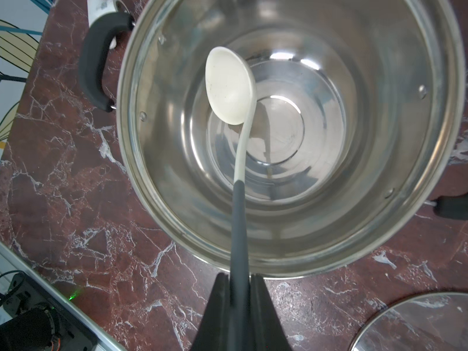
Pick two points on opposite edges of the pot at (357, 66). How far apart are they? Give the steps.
True size ≈ 25.3 cm
Edges: (118, 138), (455, 138)
Size in pixels = 455 − 118 = 337 px
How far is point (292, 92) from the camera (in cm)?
25.9
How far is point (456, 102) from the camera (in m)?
0.12
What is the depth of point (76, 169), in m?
0.34
